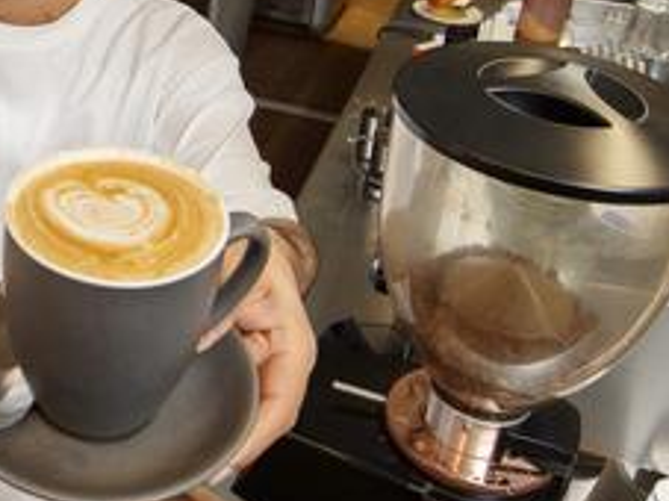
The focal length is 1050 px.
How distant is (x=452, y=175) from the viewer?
86cm

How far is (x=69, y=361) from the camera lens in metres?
0.72

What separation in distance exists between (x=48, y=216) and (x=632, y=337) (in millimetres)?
518

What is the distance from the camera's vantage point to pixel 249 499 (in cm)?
95

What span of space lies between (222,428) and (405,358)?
275 mm

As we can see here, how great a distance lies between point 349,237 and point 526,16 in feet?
3.16

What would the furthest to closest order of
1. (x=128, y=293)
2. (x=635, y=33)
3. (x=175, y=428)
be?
1. (x=635, y=33)
2. (x=175, y=428)
3. (x=128, y=293)

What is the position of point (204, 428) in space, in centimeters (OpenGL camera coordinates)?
(-10, -14, -82)

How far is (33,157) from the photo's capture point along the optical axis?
4.46 ft

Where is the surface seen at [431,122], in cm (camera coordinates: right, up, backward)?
(6, 9, -77)

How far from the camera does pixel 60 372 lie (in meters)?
0.73

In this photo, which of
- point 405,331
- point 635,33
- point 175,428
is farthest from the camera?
point 635,33

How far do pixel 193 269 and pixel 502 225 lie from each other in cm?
29

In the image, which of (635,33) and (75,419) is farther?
(635,33)

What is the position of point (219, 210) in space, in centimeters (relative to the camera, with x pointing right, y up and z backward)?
(-8, 3, -76)

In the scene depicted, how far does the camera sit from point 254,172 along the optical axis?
4.04 feet

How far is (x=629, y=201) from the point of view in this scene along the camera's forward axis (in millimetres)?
730

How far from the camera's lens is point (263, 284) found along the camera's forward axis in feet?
3.05

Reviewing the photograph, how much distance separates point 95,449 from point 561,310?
0.40 meters

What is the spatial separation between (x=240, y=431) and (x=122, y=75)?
2.34ft

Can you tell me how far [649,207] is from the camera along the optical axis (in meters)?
0.80

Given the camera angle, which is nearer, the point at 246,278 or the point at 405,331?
the point at 246,278

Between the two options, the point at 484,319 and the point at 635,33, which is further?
the point at 635,33
